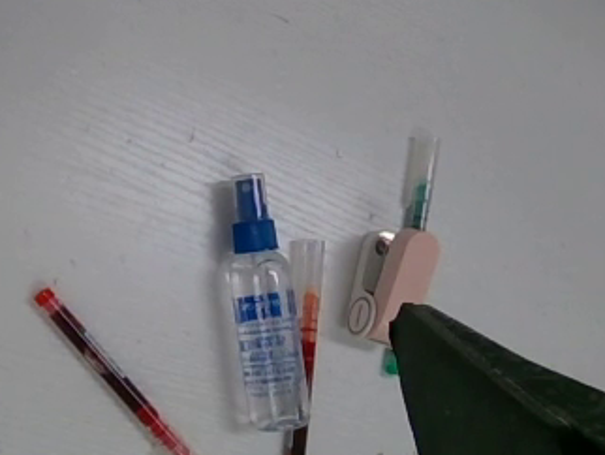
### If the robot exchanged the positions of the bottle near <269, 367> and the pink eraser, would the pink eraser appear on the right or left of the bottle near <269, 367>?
left

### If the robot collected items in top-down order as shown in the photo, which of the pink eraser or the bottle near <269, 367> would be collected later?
the bottle

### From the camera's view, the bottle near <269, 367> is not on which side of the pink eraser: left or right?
right

